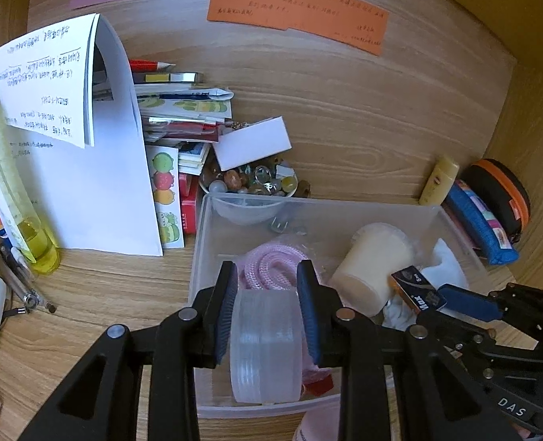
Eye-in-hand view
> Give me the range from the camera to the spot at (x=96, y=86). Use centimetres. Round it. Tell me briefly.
Around 11 cm.
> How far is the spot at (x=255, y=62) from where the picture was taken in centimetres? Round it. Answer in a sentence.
The camera is 23 cm from the spot at (x=255, y=62).
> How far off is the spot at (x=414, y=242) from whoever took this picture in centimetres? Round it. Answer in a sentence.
I'd say 27 cm.
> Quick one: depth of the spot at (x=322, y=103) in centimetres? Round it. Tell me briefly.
Roughly 27 cm from the viewpoint.
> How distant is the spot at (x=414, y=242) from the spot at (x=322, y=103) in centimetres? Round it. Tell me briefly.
roughly 21 cm
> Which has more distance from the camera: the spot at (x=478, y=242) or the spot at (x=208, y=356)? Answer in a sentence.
The spot at (x=478, y=242) is further away.
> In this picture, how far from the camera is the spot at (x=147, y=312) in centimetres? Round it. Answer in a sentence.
I'd say 18 cm.
